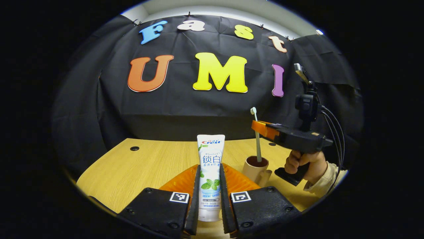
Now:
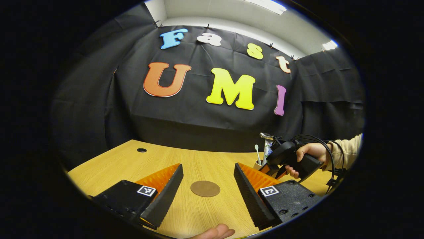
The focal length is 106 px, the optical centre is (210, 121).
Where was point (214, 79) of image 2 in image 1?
[200, 64]
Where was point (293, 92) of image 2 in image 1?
[292, 72]
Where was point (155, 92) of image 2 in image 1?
[140, 88]
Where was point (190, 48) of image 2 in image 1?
[171, 38]
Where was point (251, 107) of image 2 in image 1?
[245, 90]
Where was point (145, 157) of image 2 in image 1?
[137, 156]
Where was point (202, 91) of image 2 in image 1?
[188, 79]
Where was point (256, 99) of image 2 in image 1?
[250, 81]
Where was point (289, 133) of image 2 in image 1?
[291, 115]
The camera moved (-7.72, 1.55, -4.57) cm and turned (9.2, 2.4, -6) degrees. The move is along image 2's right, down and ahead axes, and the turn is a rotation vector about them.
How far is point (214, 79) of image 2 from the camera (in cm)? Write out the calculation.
Same point in image 1: (200, 64)
Lens distortion: too large to triangulate
Estimated depth: about 63.3 cm
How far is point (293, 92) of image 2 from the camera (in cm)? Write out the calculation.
Same point in image 1: (292, 72)
Lens distortion: too large to triangulate
Estimated depth: about 77.9 cm
